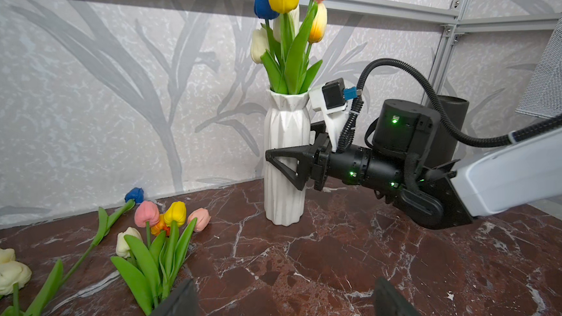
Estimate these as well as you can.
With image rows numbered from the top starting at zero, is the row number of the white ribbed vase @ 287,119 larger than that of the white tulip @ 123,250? no
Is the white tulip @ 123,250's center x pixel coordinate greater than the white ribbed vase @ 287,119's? no
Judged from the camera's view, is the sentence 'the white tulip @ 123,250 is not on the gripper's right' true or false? true
